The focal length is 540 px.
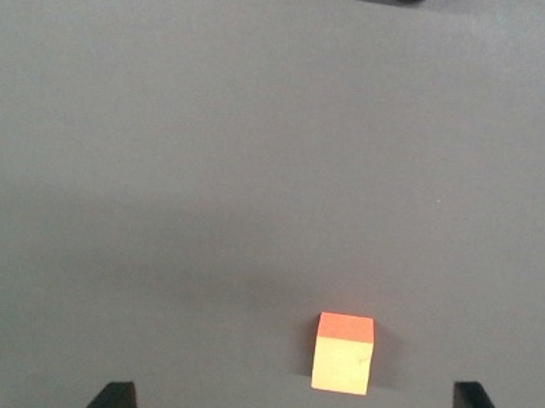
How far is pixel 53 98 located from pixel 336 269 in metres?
0.37

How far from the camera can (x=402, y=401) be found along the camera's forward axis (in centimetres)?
63.3

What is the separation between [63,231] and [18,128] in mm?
126

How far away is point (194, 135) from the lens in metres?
0.60

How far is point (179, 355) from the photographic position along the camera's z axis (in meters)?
0.67

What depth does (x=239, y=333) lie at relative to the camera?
646 mm

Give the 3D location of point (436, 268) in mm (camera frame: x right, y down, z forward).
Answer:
(184, 72, 589)

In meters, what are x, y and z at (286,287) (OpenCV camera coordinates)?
(0.017, 0.097, 0.624)

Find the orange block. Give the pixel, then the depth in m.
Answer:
[343, 352], 0.567 m

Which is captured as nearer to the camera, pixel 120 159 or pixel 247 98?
pixel 247 98

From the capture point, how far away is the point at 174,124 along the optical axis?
0.60 meters

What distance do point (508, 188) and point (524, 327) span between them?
164mm

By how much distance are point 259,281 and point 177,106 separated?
0.22 metres

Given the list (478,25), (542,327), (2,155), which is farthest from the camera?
(2,155)

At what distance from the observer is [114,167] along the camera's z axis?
0.62 meters

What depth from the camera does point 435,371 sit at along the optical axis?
2.024 feet

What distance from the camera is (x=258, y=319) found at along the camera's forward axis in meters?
0.64

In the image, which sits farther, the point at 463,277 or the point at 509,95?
the point at 463,277
